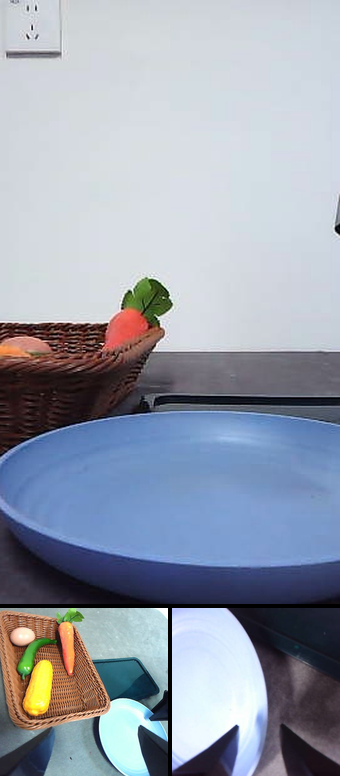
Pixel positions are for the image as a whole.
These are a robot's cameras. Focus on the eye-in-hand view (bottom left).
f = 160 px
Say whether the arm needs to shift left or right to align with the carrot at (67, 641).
left

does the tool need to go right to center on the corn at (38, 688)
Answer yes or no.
no

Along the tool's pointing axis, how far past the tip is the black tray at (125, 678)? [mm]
400 millimeters

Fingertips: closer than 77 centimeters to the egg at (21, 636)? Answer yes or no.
yes

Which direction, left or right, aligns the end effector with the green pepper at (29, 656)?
left

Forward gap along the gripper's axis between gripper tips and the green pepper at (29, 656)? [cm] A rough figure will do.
26 centimeters

